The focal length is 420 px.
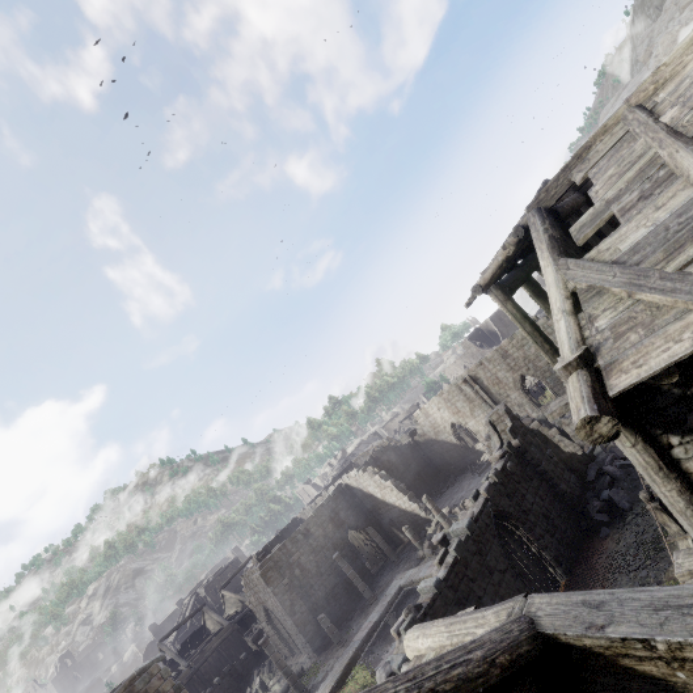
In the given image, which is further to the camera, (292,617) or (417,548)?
(417,548)

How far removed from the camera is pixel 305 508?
132 ft

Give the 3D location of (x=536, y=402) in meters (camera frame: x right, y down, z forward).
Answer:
(14.87, 4.54, 32.86)

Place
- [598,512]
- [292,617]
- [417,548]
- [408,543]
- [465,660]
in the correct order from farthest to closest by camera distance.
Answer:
[408,543] > [417,548] > [292,617] > [598,512] > [465,660]

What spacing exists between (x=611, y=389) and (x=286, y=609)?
28461 millimetres

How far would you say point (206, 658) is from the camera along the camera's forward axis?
36.2 m

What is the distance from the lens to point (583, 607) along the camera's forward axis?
3.17 m

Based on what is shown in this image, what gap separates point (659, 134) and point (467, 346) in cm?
5972

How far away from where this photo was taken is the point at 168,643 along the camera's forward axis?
5565cm

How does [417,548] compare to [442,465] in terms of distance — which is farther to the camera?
[442,465]

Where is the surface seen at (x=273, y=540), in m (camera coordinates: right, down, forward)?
(-7.05, 18.63, 39.11)

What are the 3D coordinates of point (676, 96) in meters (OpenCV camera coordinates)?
(5.75, -4.33, 7.58)

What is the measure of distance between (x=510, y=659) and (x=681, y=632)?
4.01 ft

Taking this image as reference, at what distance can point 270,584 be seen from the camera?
2747cm

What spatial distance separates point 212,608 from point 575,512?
54.3 meters

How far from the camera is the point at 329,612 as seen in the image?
94.0 feet

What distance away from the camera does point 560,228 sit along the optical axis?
9.87 m

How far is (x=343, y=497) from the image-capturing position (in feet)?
113

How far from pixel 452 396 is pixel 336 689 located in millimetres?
23181

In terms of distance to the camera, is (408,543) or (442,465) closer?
(408,543)

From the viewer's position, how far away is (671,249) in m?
5.85

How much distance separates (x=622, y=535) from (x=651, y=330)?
12.7m

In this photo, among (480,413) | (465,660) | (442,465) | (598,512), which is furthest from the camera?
(442,465)
